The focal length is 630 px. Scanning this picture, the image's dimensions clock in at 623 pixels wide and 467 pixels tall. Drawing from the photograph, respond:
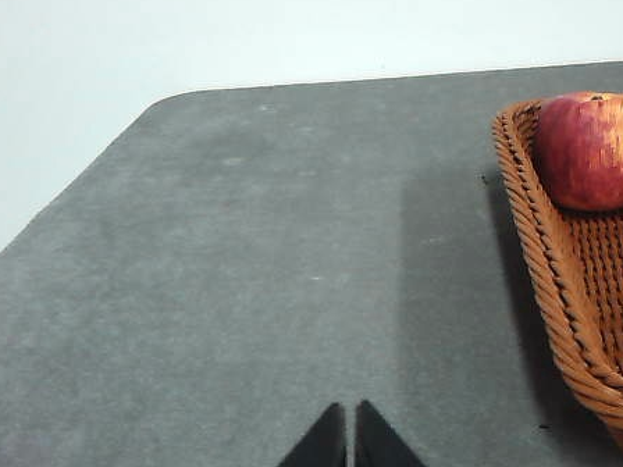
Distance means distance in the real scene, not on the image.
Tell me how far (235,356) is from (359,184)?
206 mm

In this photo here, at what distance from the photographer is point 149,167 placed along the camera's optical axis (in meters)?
0.57

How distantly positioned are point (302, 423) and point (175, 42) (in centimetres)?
55.0

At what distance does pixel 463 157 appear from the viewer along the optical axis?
51.0 centimetres

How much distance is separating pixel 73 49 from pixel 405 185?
1.507ft

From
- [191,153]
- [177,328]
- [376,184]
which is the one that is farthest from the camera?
[191,153]

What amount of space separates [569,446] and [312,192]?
284 millimetres

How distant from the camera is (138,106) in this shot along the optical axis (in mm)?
760

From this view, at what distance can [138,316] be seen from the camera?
36.8 centimetres

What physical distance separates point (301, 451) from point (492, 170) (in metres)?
0.42

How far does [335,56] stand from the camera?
0.70m

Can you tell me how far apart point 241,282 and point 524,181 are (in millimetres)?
175

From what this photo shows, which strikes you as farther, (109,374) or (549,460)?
(109,374)

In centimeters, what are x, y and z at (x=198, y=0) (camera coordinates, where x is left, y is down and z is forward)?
(11.9, -24.7, 69.8)

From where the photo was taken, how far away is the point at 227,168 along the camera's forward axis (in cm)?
54.7

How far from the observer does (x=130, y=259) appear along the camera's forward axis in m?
0.43

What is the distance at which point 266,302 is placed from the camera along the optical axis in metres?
0.36

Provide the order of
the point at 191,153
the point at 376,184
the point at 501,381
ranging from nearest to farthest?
the point at 501,381 → the point at 376,184 → the point at 191,153

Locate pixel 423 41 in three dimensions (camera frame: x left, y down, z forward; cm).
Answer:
(-12.1, -20.7, 68.8)

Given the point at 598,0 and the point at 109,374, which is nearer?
the point at 109,374

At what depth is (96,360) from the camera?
1.106ft

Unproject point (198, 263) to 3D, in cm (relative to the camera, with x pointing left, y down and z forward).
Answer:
(7.3, 2.0, 41.2)

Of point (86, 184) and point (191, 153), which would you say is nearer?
point (86, 184)
